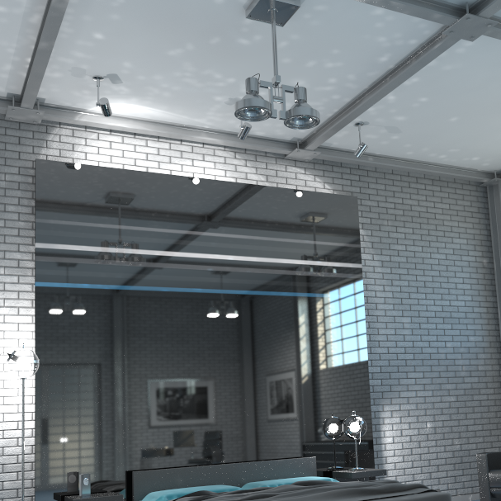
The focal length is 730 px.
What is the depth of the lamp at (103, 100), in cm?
624.0
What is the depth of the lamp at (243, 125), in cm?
687.3
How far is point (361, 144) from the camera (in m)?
7.433
